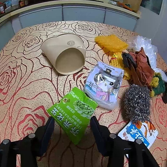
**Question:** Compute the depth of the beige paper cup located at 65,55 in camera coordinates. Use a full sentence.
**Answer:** The z-distance from the camera to the beige paper cup located at 65,55 is 12.7 cm.

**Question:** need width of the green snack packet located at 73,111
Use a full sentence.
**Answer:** Width-wise, the green snack packet located at 73,111 comes in at 5.6 cm.

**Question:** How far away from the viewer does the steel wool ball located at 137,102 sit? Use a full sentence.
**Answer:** From the viewpoint of this photo, the steel wool ball located at 137,102 is 10.0 cm away.

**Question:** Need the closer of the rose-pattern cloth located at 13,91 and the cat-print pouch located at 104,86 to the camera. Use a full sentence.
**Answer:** Of the two, the rose-pattern cloth located at 13,91 and the cat-print pouch located at 104,86, the one nearest the camera is the cat-print pouch.

